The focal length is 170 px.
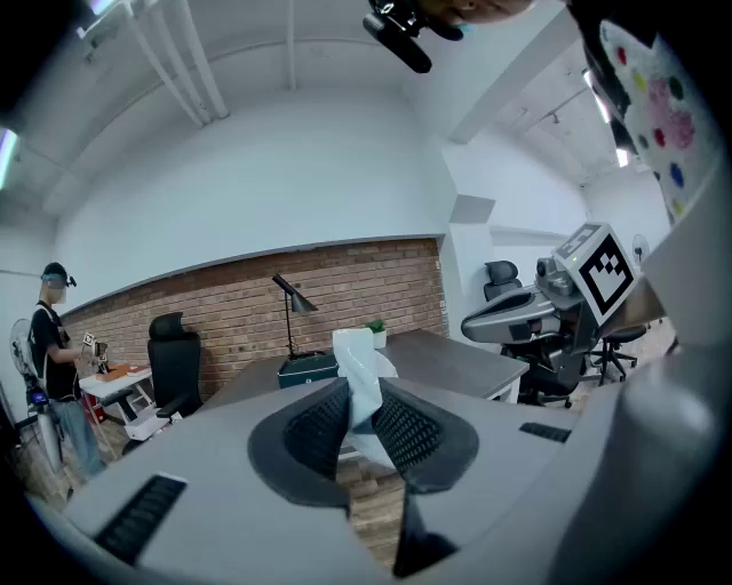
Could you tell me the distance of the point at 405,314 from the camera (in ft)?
4.089

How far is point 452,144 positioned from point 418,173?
1.252ft

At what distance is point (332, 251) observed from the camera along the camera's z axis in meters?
1.156

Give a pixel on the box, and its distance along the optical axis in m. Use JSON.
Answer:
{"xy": [305, 369], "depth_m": 0.645}

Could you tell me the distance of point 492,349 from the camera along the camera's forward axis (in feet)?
3.871

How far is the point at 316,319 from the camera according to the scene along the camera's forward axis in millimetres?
1117

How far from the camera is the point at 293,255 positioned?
1.101 meters

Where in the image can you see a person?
(55, 342)

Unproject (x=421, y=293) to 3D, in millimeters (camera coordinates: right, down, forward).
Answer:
(427, 6, 1281)

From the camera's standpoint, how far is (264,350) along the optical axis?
3.397 ft

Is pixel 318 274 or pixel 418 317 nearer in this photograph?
pixel 318 274

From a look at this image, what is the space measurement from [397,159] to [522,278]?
5.662 feet

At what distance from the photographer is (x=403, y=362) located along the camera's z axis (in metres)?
0.744

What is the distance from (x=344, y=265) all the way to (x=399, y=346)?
640mm

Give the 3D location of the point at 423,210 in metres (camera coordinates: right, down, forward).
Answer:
(0.426, -0.599, 1.159)

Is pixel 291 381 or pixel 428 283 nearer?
pixel 291 381

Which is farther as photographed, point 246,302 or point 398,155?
point 398,155

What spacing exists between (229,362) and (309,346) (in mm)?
605

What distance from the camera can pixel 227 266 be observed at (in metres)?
1.000
